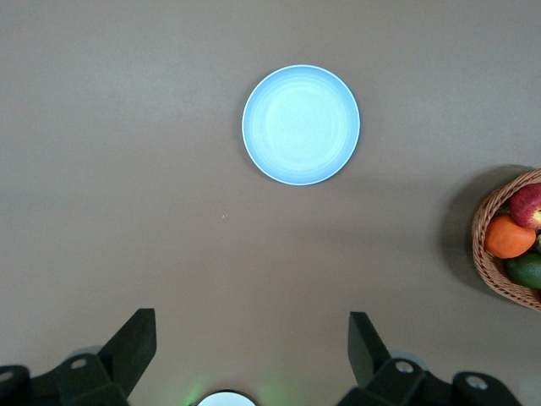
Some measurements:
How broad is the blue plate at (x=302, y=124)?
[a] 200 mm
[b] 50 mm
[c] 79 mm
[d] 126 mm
a
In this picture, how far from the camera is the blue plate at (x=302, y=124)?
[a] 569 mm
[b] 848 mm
a
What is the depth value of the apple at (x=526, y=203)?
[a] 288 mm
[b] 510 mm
b
